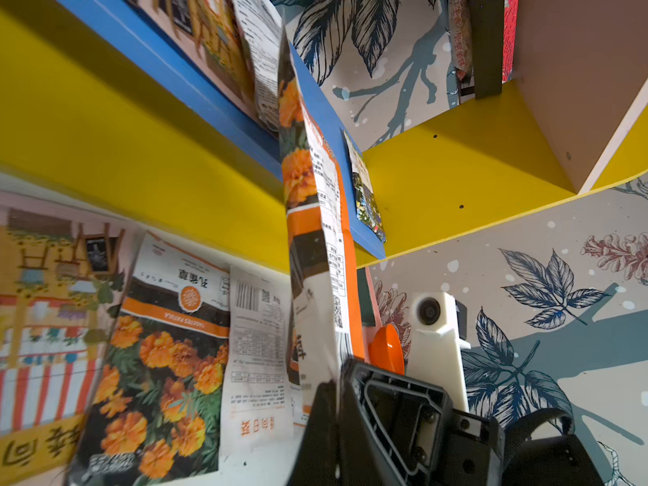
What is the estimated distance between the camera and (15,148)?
0.603 ft

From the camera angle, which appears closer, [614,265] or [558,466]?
[558,466]

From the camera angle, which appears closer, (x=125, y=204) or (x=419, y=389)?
(x=419, y=389)

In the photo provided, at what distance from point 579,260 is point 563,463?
2.024 feet

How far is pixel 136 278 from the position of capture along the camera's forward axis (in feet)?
0.762

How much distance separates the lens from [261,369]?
325mm

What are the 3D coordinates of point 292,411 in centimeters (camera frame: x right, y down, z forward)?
(-3.9, 20.0, 35.2)

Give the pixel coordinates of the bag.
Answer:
(321, 236)

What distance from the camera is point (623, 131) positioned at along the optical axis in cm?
22.8

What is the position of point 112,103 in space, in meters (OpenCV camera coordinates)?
(-0.187, -0.116, 0.248)

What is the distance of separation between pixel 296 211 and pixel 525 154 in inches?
15.92

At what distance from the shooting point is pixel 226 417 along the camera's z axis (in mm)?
261

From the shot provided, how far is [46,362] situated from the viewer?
17.3 centimetres

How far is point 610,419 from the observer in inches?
20.37

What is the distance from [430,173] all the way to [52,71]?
1.427 feet

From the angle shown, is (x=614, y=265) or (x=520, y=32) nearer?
(x=520, y=32)

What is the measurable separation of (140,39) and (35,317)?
0.544ft

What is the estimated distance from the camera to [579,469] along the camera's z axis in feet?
0.587
